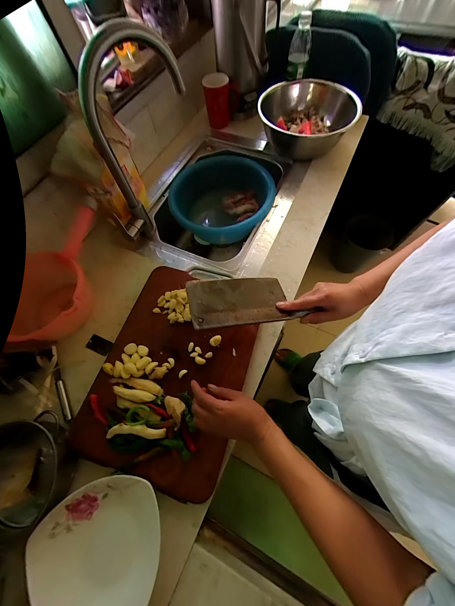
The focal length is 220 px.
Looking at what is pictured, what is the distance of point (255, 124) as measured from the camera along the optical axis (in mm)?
761

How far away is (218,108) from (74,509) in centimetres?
108.5

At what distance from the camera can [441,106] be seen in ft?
2.463

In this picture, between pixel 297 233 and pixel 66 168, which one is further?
pixel 297 233

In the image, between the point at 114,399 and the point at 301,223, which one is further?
the point at 301,223

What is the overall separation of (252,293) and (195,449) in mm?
282

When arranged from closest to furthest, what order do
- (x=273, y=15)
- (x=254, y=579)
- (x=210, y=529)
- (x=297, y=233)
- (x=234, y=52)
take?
(x=254, y=579), (x=210, y=529), (x=297, y=233), (x=234, y=52), (x=273, y=15)

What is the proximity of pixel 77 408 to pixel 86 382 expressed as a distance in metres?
0.050

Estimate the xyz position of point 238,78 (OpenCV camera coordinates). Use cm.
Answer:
(3.6, -72.3, 71.3)

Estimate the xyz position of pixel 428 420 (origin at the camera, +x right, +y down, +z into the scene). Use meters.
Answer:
(0.143, 0.084, 0.158)

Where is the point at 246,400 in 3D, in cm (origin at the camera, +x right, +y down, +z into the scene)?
(2.9, 15.5, 35.0)

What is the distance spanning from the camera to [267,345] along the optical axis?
47.5 centimetres

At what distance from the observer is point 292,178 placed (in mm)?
681

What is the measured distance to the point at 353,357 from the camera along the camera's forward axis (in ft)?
0.765

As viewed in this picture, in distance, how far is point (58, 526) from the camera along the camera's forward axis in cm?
35.2

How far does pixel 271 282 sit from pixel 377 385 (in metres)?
0.249

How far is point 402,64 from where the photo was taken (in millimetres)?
734

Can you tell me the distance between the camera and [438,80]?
719 mm

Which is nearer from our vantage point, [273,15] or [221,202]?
[221,202]

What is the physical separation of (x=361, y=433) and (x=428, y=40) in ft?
7.580

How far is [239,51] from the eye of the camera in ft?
2.141

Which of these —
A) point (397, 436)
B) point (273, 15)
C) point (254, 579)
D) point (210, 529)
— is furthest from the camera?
point (273, 15)

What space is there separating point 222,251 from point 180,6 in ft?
2.377
